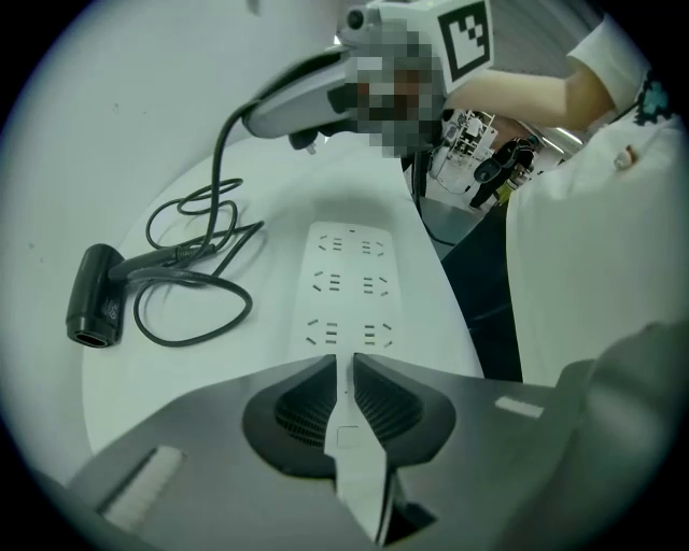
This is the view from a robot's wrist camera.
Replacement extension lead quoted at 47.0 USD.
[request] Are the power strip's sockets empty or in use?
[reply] empty
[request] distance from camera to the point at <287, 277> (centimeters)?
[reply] 15.9
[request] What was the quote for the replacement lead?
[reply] 47.0 USD
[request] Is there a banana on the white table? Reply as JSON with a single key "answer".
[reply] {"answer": "no"}
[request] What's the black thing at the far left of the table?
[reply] a hair dryer
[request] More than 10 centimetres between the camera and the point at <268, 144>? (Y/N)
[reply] Y
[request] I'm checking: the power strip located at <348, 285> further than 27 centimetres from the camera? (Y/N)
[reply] N
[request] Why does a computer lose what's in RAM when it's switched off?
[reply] Ordinary RAM is volatile, so it needs constant power to hold its data.
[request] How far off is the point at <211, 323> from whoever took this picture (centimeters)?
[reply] 13.0
